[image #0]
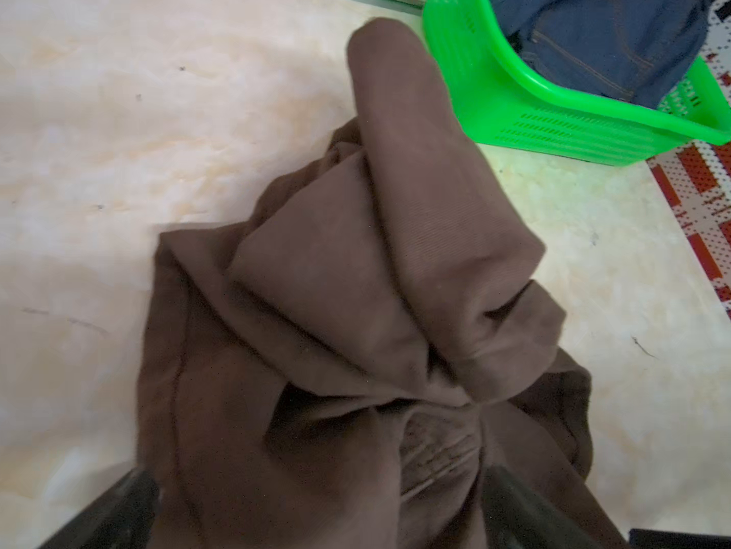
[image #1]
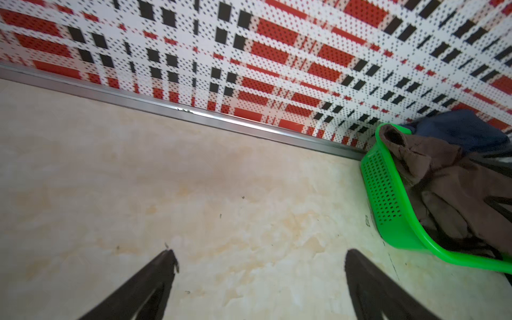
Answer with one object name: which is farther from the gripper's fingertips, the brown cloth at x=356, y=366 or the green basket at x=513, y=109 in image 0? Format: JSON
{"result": "green basket"}

